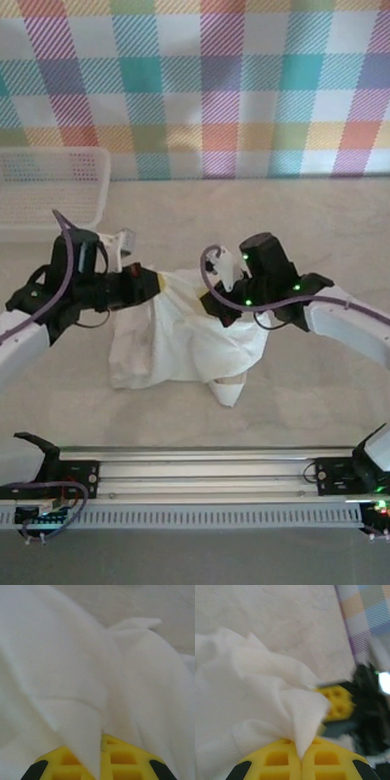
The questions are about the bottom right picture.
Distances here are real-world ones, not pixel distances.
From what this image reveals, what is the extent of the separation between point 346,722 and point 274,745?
0.098 meters

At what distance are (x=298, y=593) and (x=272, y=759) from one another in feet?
1.720

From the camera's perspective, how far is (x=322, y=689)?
0.183 meters

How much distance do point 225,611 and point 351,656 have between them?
1.727ft

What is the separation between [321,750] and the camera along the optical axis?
0.071 m

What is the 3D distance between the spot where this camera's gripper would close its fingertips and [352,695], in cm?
10.1

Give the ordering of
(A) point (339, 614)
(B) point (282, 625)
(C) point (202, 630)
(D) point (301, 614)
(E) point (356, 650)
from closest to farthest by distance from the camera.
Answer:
(C) point (202, 630)
(B) point (282, 625)
(D) point (301, 614)
(A) point (339, 614)
(E) point (356, 650)

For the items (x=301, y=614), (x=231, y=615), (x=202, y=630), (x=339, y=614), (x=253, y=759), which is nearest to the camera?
(x=253, y=759)

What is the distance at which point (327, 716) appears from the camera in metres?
0.163

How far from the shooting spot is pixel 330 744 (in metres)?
0.075

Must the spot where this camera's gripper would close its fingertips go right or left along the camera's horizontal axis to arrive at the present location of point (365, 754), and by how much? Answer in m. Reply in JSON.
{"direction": "right", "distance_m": 0.075}

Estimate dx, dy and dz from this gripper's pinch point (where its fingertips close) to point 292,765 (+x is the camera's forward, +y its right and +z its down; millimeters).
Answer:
(-32, -5, -4)

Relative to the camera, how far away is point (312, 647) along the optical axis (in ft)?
1.592

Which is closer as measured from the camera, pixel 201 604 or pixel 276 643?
pixel 201 604

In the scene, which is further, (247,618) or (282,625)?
(282,625)

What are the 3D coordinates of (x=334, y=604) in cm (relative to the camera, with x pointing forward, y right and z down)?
(65.4, 17.4, -32.4)

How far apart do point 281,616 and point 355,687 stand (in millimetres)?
317

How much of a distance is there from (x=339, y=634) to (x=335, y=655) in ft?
0.379

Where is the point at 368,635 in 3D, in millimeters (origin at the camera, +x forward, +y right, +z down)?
(693, 338, -208)

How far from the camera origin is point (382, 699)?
164 mm

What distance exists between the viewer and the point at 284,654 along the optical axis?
399mm

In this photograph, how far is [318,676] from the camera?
47.9 centimetres

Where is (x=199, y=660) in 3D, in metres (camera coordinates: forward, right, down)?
(0.245, -0.140, -0.033)

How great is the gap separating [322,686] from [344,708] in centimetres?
3.8

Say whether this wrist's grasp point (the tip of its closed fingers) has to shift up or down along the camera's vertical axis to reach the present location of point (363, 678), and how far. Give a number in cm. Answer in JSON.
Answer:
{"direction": "up", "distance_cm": 4.0}

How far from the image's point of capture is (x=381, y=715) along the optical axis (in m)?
0.156

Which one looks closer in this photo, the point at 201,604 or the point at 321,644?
the point at 201,604
